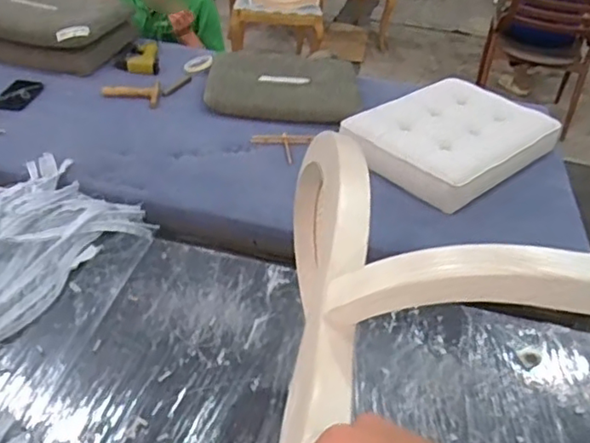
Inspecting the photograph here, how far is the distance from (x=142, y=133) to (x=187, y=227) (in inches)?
15.38

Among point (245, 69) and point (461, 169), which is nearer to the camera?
point (461, 169)

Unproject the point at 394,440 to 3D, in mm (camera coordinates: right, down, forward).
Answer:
(47, 103, 290)

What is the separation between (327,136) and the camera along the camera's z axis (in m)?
0.669

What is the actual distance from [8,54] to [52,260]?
3.923ft

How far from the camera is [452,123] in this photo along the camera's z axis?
1.745 meters

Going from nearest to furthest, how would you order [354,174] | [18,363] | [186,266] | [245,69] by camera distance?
[354,174], [18,363], [186,266], [245,69]

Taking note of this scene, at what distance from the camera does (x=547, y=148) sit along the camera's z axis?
171.4cm

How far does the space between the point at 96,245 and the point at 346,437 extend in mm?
1051

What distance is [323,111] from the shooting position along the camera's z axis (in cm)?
180.2

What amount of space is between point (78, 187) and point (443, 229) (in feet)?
2.798

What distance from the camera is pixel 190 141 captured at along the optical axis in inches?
66.53

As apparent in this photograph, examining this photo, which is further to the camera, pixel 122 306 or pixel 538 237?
pixel 538 237

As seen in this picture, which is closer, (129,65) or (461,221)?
(461,221)

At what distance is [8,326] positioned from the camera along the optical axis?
102.9 centimetres

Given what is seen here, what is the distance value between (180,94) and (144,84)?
0.369 feet

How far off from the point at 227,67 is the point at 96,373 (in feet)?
3.946

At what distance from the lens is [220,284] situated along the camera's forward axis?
1193 mm

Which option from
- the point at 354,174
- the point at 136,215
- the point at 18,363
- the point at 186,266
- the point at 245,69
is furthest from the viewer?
the point at 245,69

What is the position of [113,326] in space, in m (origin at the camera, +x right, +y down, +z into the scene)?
(-0.322, 0.187, 1.082)

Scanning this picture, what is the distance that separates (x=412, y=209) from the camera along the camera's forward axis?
1512 millimetres

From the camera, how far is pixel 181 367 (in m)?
1.024

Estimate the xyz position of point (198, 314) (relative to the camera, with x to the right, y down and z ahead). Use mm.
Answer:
(-177, 171, 1123)
